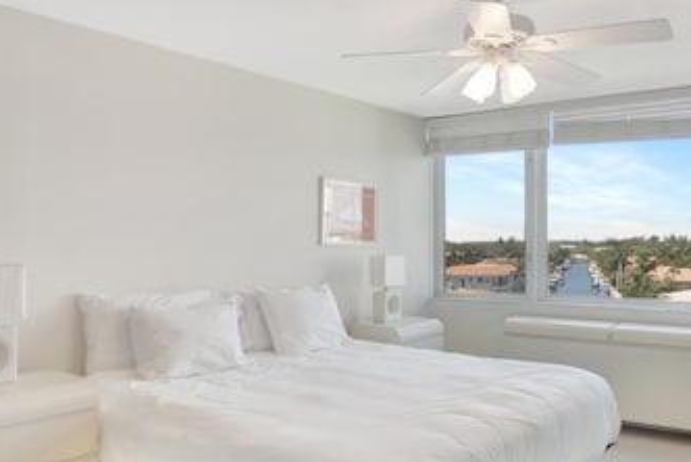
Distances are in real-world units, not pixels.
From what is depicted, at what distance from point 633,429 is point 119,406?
3574 millimetres

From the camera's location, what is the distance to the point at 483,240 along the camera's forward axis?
570 centimetres

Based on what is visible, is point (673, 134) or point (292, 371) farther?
point (673, 134)

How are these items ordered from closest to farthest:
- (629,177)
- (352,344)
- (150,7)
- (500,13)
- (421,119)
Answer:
(500,13), (150,7), (352,344), (629,177), (421,119)

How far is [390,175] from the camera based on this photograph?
18.0 ft

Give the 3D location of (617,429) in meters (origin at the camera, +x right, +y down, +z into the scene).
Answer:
(1.43, 1.05, 3.30)

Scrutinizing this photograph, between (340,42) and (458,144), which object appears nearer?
(340,42)

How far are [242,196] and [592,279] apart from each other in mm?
2869

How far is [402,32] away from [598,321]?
2.80 meters

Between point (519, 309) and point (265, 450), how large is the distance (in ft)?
11.7

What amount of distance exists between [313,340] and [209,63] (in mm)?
1821

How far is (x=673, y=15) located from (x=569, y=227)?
2469 mm

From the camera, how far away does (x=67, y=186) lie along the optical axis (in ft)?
11.0

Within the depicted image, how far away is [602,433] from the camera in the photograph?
10.2 feet

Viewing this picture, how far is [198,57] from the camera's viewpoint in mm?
3942

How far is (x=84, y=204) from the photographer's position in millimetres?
3431

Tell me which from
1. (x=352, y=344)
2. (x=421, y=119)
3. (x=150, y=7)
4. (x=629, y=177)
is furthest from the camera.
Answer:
(x=421, y=119)

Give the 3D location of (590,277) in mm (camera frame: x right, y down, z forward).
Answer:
(1997, 381, 5107)

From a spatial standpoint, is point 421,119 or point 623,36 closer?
point 623,36

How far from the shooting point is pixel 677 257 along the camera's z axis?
4.67 m

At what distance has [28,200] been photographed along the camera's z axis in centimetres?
322

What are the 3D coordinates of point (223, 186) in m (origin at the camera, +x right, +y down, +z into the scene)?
(-0.76, -0.28, 4.13)

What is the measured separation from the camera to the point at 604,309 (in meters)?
4.94
